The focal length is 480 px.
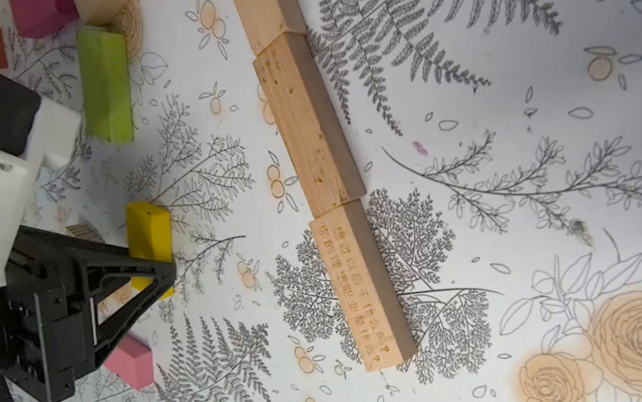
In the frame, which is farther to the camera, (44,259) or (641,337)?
(44,259)

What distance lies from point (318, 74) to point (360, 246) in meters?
0.077

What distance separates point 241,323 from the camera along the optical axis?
30.6 cm

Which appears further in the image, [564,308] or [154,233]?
[154,233]

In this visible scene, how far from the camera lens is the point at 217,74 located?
0.930 ft

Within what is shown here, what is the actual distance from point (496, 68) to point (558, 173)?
0.044 meters

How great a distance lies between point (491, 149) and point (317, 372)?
156 millimetres

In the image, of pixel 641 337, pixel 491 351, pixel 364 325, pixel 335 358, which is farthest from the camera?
pixel 335 358

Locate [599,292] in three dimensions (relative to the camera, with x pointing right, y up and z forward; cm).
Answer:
(10.6, -3.2, 16.7)

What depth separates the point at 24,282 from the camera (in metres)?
0.259

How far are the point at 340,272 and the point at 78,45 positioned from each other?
0.742ft

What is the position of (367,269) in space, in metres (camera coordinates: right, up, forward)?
(0.022, -0.030, 0.217)

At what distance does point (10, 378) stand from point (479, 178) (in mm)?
277

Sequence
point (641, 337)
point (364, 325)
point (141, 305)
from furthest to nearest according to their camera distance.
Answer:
point (141, 305) > point (364, 325) > point (641, 337)

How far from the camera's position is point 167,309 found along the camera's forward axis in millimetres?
357

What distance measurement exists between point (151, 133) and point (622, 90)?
0.271m

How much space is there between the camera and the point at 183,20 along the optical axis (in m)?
0.294

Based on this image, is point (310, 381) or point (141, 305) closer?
point (310, 381)

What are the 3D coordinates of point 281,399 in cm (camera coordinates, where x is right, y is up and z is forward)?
(-2.4, -11.8, 29.4)

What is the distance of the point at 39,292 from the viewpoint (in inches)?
10.03

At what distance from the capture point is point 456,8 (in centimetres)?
19.1

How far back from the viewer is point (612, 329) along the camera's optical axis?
0.544ft

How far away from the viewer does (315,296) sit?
10.29 inches
